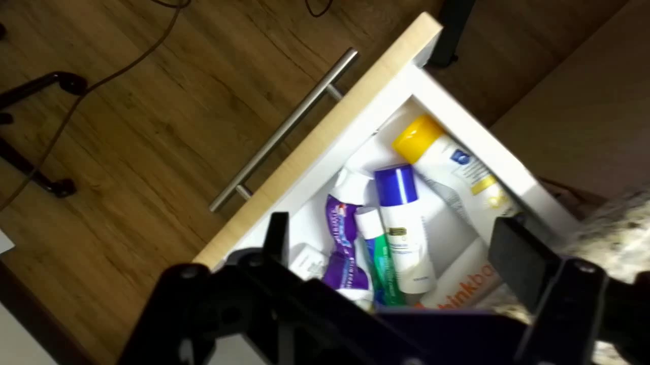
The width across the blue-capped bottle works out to 0.036 metres.
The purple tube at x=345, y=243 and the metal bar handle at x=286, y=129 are 0.127 metres apart.
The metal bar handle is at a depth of 0.333 metres.
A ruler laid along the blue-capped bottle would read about 0.127 metres.
